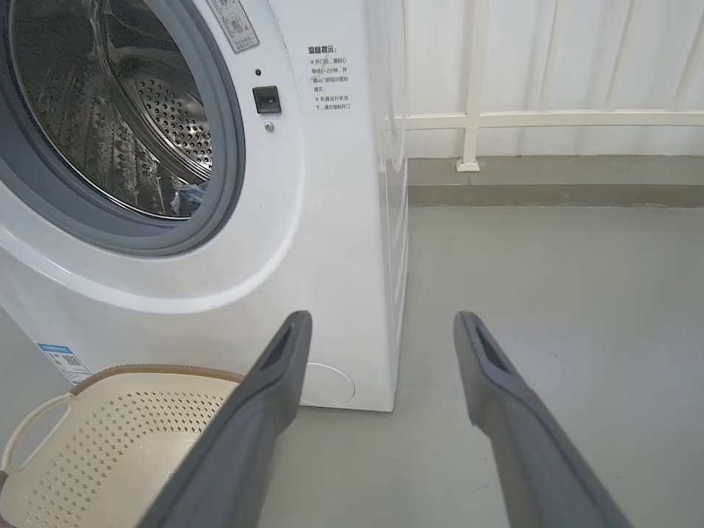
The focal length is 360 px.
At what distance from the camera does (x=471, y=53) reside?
898 mm

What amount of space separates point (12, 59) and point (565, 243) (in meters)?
1.062

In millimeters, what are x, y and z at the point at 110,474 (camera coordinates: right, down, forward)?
(-359, 313, 538)

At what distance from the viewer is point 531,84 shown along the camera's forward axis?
0.973m

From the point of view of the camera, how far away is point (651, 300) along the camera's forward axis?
687mm

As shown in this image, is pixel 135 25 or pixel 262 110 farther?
pixel 135 25

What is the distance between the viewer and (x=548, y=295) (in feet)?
2.404

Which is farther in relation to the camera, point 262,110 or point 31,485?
point 31,485

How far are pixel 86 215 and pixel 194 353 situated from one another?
0.767ft

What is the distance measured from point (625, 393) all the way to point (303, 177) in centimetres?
59.6

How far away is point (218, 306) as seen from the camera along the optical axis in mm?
469

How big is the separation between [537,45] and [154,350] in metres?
1.129

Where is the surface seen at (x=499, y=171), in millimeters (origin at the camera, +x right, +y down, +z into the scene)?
(457, -281, 1078)

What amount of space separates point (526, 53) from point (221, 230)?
0.963 metres

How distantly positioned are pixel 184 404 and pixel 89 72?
0.572m

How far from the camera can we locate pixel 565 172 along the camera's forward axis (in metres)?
1.030

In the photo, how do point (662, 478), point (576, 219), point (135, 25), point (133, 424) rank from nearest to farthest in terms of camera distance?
1. point (662, 478)
2. point (133, 424)
3. point (135, 25)
4. point (576, 219)

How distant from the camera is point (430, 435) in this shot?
534mm

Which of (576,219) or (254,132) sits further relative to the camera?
(576,219)

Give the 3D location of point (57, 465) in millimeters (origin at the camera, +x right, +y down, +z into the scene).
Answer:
(-384, 263, 470)

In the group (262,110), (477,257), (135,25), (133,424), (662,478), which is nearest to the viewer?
(262,110)

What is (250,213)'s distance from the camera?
401 millimetres

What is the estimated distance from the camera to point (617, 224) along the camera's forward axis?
0.908 m
